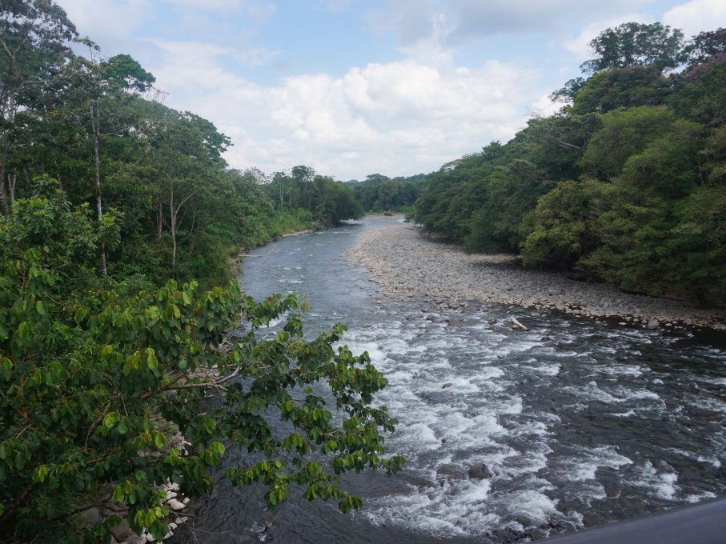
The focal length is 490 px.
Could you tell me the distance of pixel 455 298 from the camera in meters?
20.7

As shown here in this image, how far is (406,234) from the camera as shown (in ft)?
184

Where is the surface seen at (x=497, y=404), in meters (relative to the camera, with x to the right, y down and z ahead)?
(2.87, 2.83, 10.40)

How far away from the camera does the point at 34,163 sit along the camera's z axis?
528 inches

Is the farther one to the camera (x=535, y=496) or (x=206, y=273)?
(x=206, y=273)

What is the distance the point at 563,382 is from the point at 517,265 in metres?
18.0

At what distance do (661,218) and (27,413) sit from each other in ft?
60.4

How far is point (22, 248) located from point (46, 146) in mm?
9684

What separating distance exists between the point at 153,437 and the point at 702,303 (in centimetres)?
1861

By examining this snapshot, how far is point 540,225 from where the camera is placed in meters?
22.7

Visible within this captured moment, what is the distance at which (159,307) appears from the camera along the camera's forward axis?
431 cm

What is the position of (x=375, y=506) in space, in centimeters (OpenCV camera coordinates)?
(19, 346, 718)

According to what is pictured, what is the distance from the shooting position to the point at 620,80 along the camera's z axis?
112 ft

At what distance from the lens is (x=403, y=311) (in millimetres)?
18856

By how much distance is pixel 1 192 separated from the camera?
10496 millimetres

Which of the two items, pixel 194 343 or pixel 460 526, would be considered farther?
pixel 460 526

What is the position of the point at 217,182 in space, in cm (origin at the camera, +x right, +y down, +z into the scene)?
(-569, -352, 1896)

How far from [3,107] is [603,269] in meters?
21.5

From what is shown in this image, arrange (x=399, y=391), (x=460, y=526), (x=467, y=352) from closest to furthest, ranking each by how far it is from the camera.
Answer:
(x=460, y=526) < (x=399, y=391) < (x=467, y=352)

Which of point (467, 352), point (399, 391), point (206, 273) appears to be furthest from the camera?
point (206, 273)

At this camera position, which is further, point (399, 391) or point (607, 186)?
point (607, 186)

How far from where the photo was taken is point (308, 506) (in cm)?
720

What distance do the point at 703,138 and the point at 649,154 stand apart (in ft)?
6.11
